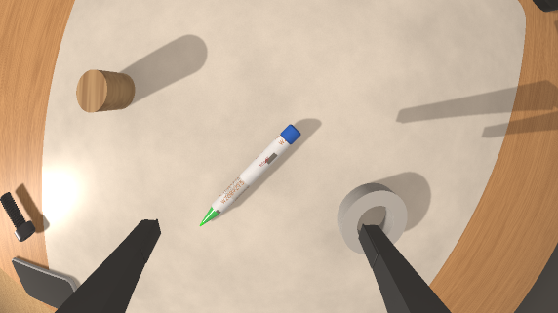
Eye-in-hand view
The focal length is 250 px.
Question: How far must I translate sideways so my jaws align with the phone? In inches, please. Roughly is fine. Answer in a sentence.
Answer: The side-to-side move that centers the gripper on the phone is 12 in left.

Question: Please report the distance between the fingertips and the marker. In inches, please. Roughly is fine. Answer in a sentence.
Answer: The distance separating the marker from the fingertips is 3 in.

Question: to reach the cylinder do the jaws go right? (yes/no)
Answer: No

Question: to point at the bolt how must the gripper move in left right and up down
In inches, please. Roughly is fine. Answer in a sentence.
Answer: Aiming the tool tip at the bolt without moving forward requires 12 in left and 3 in down.

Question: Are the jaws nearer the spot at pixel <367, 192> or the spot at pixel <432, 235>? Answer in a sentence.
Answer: From the fingertips, the nearer of the spot at pixel <367, 192> and the spot at pixel <432, 235> is the spot at pixel <367, 192>.

